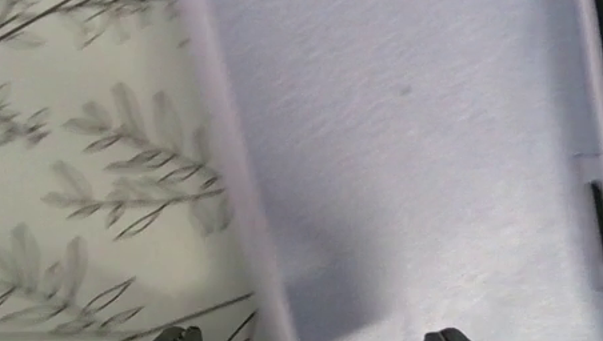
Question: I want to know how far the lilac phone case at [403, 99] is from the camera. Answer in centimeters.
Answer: 11.0 cm

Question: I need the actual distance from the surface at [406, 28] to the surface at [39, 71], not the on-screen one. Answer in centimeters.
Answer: 6.5 cm

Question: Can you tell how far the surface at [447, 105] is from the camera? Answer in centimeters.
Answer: 11.4 cm

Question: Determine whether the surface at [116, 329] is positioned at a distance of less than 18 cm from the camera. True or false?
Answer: true

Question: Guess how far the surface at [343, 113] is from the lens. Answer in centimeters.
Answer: 10.6 cm

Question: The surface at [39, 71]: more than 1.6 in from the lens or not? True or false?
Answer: true

